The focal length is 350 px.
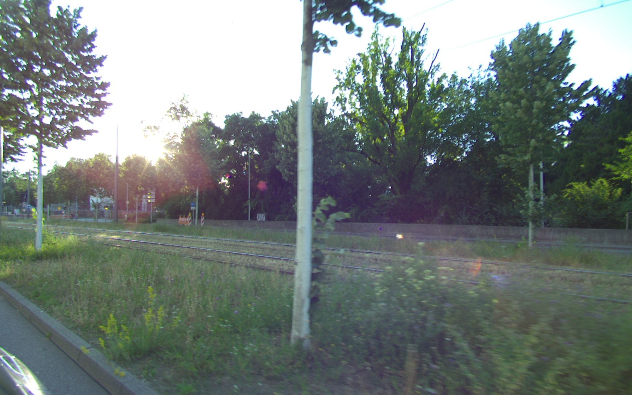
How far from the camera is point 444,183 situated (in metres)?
27.5

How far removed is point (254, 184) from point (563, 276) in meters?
35.1

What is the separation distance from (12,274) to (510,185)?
24.7 m

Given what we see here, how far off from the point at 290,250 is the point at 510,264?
254 inches

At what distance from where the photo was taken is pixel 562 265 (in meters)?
9.02

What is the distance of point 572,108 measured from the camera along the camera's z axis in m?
10.7

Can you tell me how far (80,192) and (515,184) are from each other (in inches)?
1874

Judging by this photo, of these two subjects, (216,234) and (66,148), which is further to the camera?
(216,234)

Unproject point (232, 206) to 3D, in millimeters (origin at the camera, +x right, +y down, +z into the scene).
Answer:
(-9668, 978, 40493)

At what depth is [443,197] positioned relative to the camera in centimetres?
2618

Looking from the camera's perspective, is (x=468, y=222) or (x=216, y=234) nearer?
(x=216, y=234)

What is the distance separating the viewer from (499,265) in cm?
884

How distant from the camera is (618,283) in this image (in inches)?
260

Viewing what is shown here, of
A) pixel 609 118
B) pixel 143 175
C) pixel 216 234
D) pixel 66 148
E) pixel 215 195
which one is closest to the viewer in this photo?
pixel 66 148

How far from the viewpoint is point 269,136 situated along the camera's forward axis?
34.4 m

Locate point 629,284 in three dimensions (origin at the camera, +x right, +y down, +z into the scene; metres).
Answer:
(5.51, 1.49, 6.40)

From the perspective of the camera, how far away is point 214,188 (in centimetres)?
4031

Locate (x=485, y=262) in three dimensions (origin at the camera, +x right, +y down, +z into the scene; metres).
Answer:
(4.28, 1.61, 9.08)

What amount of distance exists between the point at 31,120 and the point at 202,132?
53.0 feet

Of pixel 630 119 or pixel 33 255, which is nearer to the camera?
pixel 33 255

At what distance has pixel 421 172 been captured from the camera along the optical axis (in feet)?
95.9

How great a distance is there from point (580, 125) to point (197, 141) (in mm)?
21290

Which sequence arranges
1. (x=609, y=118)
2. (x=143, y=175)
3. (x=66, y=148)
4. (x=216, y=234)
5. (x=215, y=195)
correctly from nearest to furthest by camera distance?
1. (x=66, y=148)
2. (x=216, y=234)
3. (x=143, y=175)
4. (x=609, y=118)
5. (x=215, y=195)
